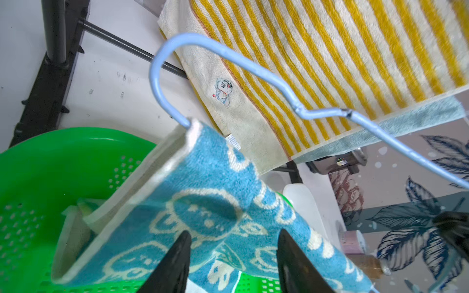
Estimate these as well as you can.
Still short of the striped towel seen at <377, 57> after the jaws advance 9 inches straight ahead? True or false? False.
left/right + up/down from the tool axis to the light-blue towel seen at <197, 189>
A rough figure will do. Left 1 inch / up 1 inch.
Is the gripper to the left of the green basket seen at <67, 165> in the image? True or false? False.
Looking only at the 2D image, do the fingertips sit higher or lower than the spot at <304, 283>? The fingertips are higher in the 2D image.
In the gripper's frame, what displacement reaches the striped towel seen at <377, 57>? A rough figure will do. It's 7 inches to the right, 3 inches up and 6 inches forward in the gripper's frame.
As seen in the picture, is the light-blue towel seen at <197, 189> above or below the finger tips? The light-blue towel seen at <197, 189> appears above the finger tips in the picture.
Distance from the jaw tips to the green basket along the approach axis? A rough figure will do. Around 2 inches.
